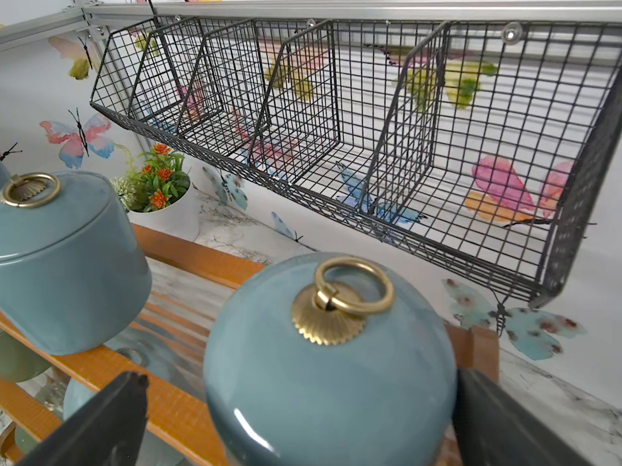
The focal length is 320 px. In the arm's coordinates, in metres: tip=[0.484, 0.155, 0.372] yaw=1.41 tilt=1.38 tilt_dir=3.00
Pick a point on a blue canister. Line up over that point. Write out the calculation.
Blue canister: pixel (48, 250)
Going straight down, the gripper lands at: (292, 391)
Error right in the image ≈ -0.116 m
Error up in the image ≈ 0.064 m
Image right, in the arm's axes = (cos(yaw), sin(yaw)) = (cos(1.41), sin(1.41)) = (0.160, 0.987)
Image up, in the arm's axes = (-sin(yaw), cos(yaw)) = (-0.987, 0.160)
Move = error right × image right + error up × image up = -0.116 × (0.160, 0.987) + 0.064 × (-0.987, 0.160) = (-0.082, -0.104) m
New position = tip + move = (0.484, 0.155) + (-0.082, -0.104) = (0.402, 0.051) m
Distance to move = √((-0.082)² + (-0.104)²) = 0.132 m
Lined up to begin with (within 0.02 m)? 0.132 ≥ 0.02, so no
